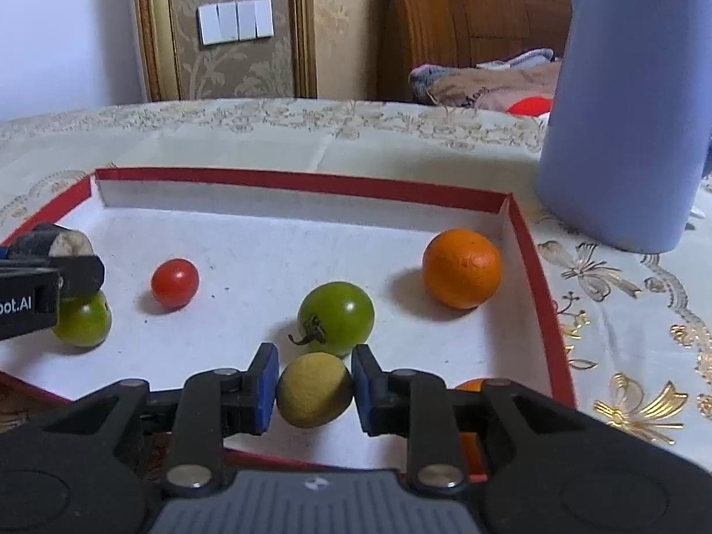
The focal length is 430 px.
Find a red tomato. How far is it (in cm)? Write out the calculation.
Position in the image: (175, 280)
Edge pixels: (161, 263), (188, 301)
Size in pixels = √((188 - 161)² + (301 - 263)²) = 47 px
Actual size ≈ 2.6 cm
Distance from the camera = focal length · actual size / size in pixels = 430 · 2.6 / 47 = 23.8 cm
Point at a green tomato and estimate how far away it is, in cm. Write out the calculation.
Position in the image: (334, 314)
Edge pixels: (300, 306), (371, 331)
Size in pixels = √((371 - 300)² + (331 - 306)²) = 75 px
Actual size ≈ 3.3 cm
Distance from the camera = focal length · actual size / size in pixels = 430 · 3.3 / 75 = 18.9 cm
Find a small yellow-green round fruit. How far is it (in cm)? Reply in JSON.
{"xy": [315, 386], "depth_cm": 12.3}
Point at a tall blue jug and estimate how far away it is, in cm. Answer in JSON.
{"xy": [631, 145], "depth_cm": 23.6}
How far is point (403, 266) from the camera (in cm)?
25.2
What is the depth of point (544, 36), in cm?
131.5
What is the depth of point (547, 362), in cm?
16.3
